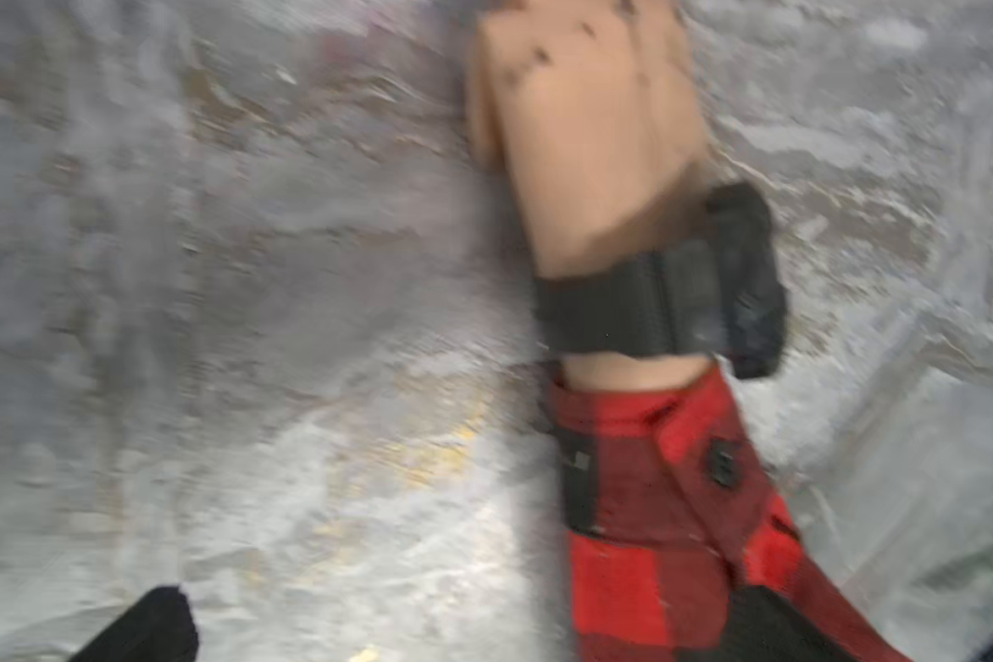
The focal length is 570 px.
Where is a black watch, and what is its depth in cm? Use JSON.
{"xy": [673, 295], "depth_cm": 14.9}
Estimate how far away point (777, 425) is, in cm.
23.0
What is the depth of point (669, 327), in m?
0.15
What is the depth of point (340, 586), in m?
0.19
